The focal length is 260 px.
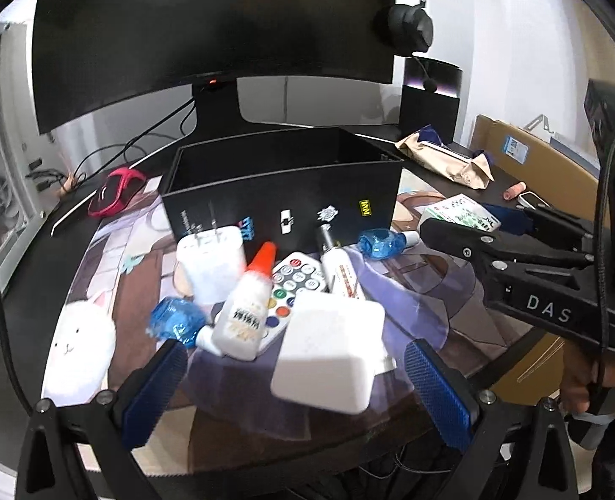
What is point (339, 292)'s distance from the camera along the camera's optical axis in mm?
152

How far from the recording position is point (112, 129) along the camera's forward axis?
422 mm

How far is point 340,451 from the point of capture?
3.82 inches

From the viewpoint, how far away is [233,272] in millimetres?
159

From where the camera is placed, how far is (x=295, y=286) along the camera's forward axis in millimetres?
172

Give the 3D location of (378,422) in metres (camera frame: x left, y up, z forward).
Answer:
(-0.038, -0.087, 0.108)

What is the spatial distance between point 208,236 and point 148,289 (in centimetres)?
7.4

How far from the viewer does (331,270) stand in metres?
0.164

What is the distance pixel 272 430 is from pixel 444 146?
0.483 metres

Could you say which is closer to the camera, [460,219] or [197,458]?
[197,458]

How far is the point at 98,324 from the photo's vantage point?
144mm

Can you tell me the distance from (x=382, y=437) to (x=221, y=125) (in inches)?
21.59

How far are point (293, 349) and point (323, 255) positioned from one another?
0.258 ft

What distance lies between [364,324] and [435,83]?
0.443 metres

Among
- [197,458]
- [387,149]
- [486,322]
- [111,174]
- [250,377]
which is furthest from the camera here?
[387,149]

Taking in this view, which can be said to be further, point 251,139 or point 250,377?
point 251,139

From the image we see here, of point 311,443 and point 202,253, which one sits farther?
point 202,253

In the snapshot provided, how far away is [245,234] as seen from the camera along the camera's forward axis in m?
0.179

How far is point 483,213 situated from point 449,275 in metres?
0.061

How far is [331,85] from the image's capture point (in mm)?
532

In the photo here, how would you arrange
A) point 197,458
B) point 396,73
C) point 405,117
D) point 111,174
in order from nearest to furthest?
point 197,458 → point 111,174 → point 405,117 → point 396,73

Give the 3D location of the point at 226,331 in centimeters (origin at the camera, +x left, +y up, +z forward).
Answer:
(4.0, -4.0, 12.0)

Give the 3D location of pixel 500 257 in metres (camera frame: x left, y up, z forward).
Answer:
(-0.089, -0.002, 0.096)
